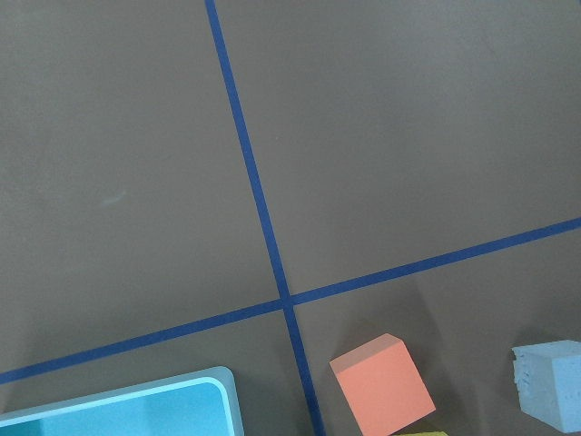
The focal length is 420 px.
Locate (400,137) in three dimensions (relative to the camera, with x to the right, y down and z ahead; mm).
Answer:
(115, -86, 439)

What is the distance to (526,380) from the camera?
1.269 ft

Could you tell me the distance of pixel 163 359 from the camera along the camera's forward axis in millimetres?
402

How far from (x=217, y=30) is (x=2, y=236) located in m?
0.306

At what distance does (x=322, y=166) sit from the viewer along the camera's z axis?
0.433m

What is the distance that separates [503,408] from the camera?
0.399 metres

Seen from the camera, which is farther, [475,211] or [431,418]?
[475,211]

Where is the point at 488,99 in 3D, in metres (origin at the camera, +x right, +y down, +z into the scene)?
(0.210, -0.128, 0.447)

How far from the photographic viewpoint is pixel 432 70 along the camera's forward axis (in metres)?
0.451

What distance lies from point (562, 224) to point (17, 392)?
1.831ft

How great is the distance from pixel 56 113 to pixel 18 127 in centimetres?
4.2

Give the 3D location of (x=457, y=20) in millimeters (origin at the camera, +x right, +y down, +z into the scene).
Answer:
(183, -219, 461)

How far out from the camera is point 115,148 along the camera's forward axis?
1.423 feet

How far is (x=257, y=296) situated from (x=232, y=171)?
12.9cm

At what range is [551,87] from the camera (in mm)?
450

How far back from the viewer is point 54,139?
1.426 ft

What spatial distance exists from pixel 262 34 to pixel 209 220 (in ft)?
0.689

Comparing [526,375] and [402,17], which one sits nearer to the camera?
[526,375]

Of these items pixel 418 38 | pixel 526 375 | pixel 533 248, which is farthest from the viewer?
pixel 418 38

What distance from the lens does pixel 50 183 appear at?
427 millimetres

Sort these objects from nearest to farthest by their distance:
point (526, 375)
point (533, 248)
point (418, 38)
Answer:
point (526, 375) → point (533, 248) → point (418, 38)

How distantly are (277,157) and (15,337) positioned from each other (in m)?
0.309

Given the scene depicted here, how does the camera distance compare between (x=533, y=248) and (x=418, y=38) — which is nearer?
(x=533, y=248)
